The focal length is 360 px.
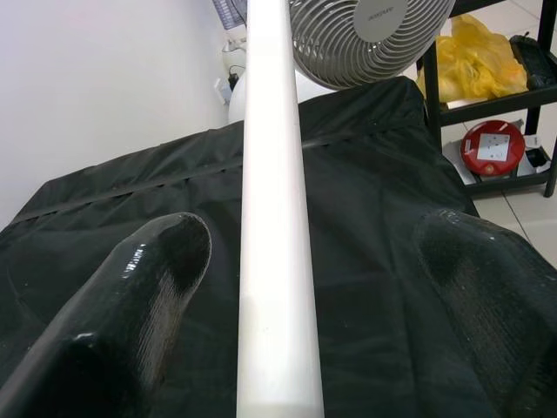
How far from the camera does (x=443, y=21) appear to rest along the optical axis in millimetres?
495

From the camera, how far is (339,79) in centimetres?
54.0

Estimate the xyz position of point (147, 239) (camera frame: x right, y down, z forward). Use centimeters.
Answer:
(-2.9, 0.7, 7.3)

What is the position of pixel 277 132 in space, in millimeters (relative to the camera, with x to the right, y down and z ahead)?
(-4, -43, 207)

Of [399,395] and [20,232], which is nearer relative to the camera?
[399,395]

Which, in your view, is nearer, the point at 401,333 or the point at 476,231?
the point at 476,231

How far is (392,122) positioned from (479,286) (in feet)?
1.187

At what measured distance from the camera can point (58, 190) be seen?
54.2 centimetres

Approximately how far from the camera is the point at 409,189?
0.305m

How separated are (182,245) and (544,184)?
130.2 cm

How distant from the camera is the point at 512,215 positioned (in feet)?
3.439

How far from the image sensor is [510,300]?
0.065 metres

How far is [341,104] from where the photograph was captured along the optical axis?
47.0 cm

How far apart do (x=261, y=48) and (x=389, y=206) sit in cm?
16.1

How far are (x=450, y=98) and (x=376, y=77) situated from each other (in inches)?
19.33

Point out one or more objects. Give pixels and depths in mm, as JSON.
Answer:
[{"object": "fan", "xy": [365, 36], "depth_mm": 465}]

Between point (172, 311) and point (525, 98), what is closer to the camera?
point (172, 311)

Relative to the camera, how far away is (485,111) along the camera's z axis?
0.887 m
